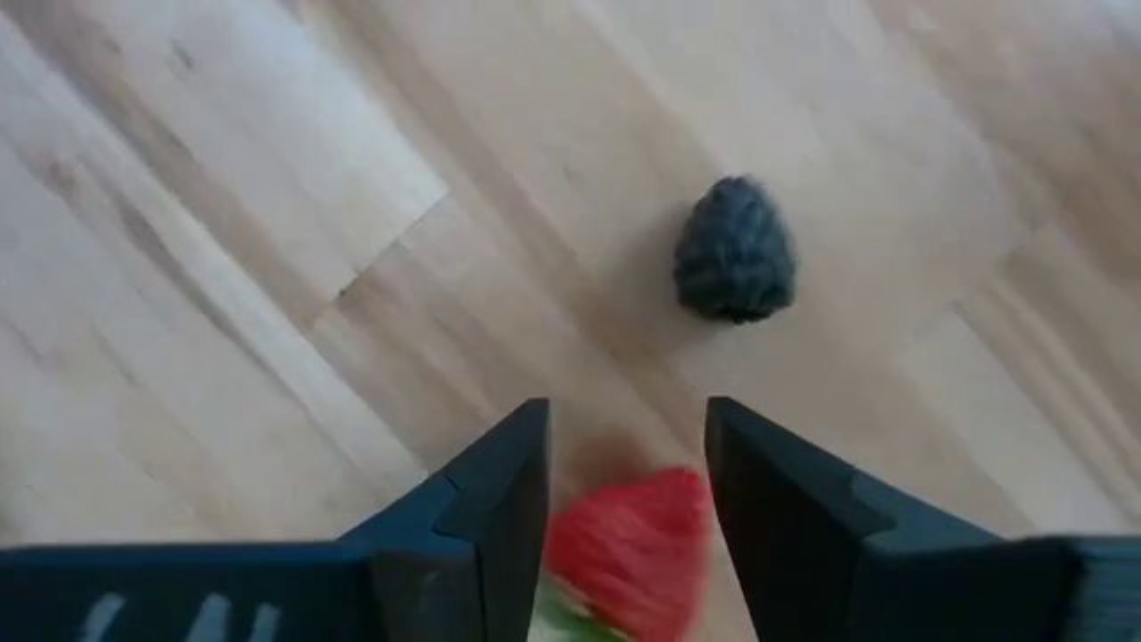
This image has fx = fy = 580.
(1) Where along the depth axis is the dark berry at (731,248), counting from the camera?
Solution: 10.3 cm
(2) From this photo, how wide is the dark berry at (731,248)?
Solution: 2.2 cm
